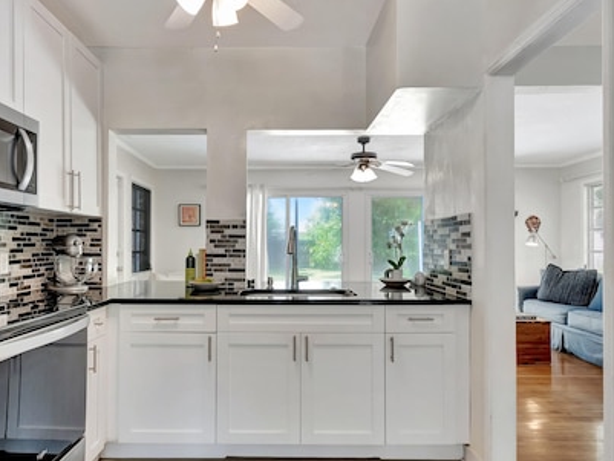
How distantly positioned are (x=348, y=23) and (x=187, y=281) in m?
1.87

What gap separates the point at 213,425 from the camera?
2.45 meters

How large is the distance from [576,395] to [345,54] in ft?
10.4

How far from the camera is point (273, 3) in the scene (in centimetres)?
200

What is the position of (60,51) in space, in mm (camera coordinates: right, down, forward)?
(-1302, -941, 2446)

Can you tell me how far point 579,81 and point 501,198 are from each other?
3.20ft

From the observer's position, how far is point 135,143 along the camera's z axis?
16.4ft

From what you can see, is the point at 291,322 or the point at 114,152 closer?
the point at 291,322

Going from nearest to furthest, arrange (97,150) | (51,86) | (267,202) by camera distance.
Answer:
(51,86) → (97,150) → (267,202)

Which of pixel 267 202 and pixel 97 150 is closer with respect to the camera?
pixel 97 150

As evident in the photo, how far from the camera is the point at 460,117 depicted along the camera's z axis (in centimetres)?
268

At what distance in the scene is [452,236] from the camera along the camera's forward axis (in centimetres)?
281

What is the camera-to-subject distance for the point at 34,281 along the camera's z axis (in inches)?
104

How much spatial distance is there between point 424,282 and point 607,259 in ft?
5.67

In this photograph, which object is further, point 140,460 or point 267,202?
point 267,202

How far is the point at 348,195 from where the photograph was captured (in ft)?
23.0

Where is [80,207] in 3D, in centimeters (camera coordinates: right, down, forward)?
(-129, -13, 260)

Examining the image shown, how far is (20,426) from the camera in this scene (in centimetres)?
158

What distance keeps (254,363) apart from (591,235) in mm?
6154

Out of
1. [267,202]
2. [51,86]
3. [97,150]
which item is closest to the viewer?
[51,86]

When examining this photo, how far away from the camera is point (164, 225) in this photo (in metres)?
6.70

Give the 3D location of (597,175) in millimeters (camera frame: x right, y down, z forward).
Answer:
(3795, -712, 6440)

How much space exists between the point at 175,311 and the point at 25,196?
0.92 m
